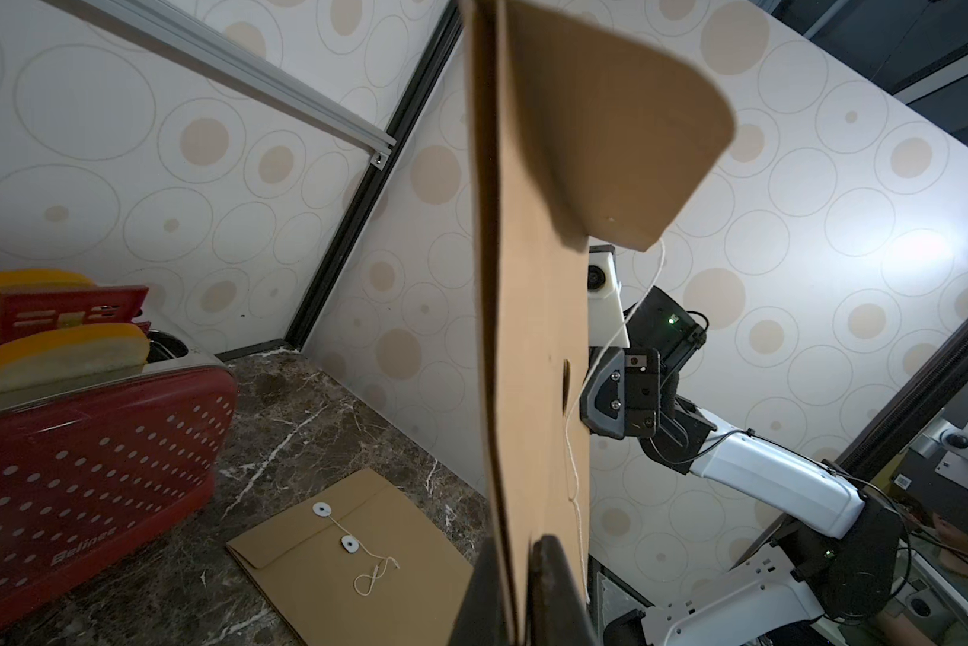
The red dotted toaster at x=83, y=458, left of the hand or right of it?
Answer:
Left
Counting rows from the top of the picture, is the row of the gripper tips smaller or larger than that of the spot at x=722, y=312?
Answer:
Larger
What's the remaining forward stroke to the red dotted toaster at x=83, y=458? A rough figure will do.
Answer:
0.16 metres
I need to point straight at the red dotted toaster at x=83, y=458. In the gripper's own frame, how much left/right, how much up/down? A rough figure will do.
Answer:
Left by 0.32 metres, down by 0.12 metres
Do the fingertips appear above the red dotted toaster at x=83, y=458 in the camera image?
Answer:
No
